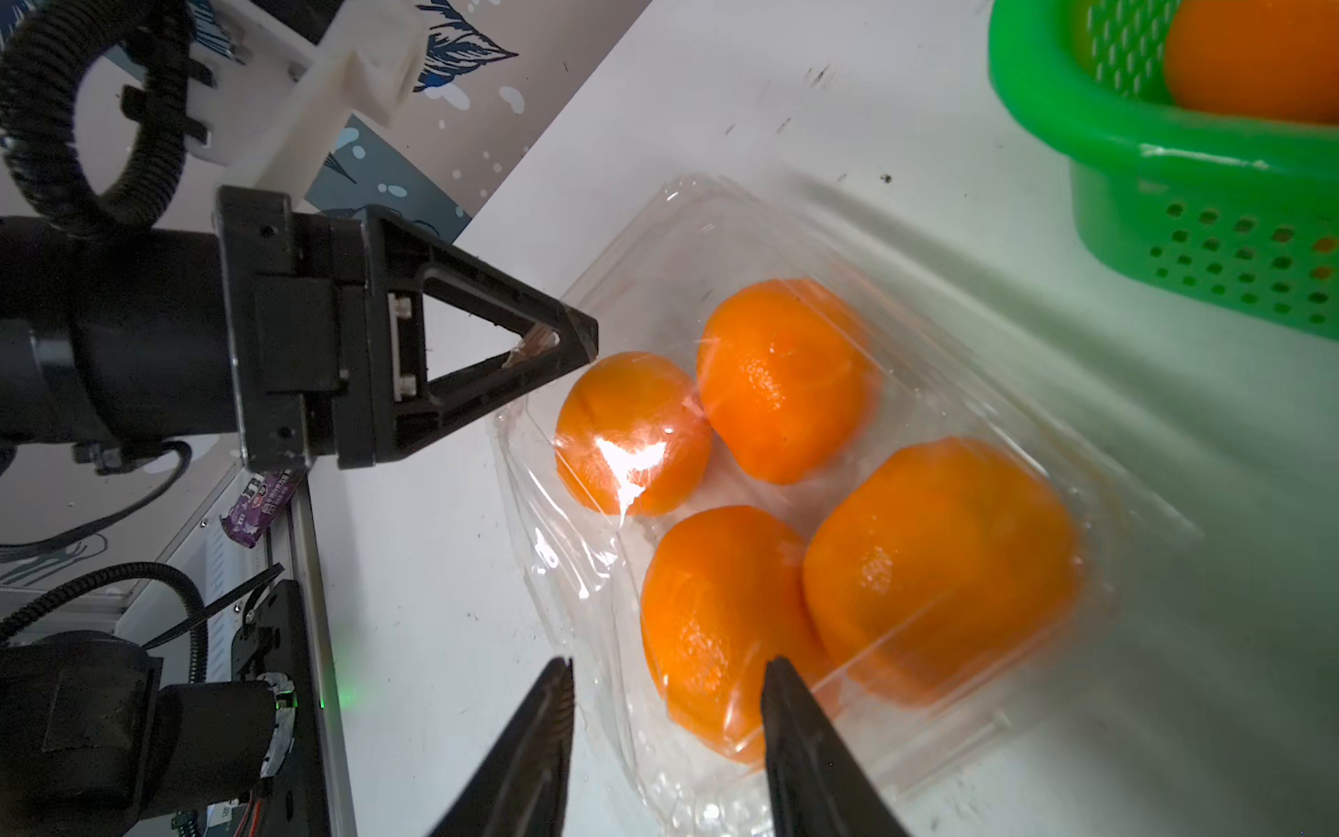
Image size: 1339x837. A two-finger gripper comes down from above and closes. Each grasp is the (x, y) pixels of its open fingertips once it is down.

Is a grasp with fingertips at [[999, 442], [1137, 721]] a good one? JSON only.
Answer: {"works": false, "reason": "slips"}

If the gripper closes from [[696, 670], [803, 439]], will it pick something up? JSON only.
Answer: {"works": false, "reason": "finger_hits_object"}

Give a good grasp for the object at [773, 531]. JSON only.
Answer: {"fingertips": [[830, 493], [903, 744]]}

